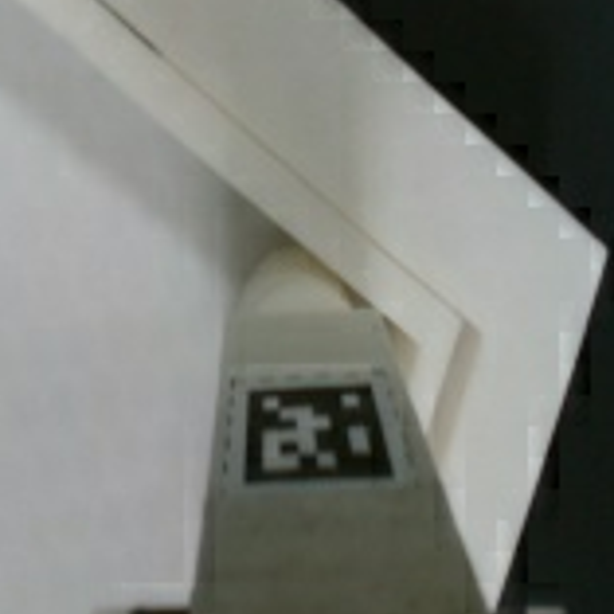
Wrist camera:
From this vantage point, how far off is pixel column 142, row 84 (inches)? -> 4.5 in
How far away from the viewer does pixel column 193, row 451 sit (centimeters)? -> 15.2 cm
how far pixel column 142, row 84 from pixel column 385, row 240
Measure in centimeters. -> 5.0 cm
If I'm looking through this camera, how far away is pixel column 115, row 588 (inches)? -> 6.1 in
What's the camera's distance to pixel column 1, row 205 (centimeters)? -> 14.1 cm
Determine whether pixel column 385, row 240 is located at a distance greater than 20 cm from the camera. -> No
